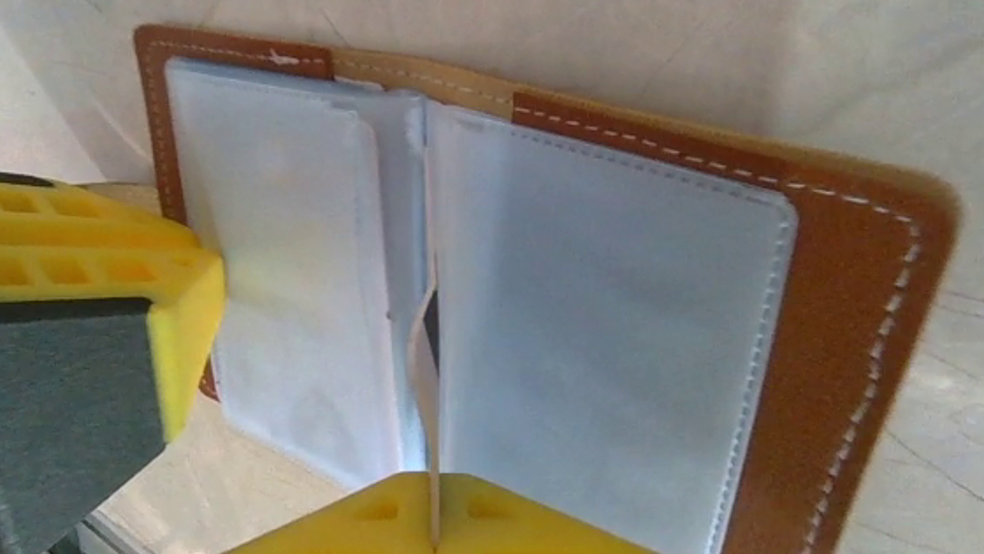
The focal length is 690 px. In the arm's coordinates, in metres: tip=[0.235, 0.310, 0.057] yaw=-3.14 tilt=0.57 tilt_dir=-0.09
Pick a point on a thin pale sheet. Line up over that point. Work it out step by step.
Thin pale sheet: at (424, 363)
Where the gripper would land: (538, 388)
Gap right in the picture ~ -0.022 m
Gap up in the picture ~ -0.001 m
Picture right, in the arm's axes = (cos(yaw), sin(yaw)) = (cos(-3.14), sin(-3.14)) = (-1.000, -0.002)
Picture up, in the arm's axes = (-sin(yaw), cos(yaw)) = (0.002, -1.000)
Move = gap right * picture right + gap up * picture up = -0.022 * (-1.000, -0.002) + (-0.001) * (0.002, -1.000) = (0.022, 0.001) m
Goal = tip + move = (0.235, 0.310) + (0.022, 0.001) = (0.257, 0.311) m
Distance to move = sqrt(0.022**2 + 0.001**2) = 0.022 m
Lined up before moving (within 0.02 m)? 0.022 >= 0.02, so no
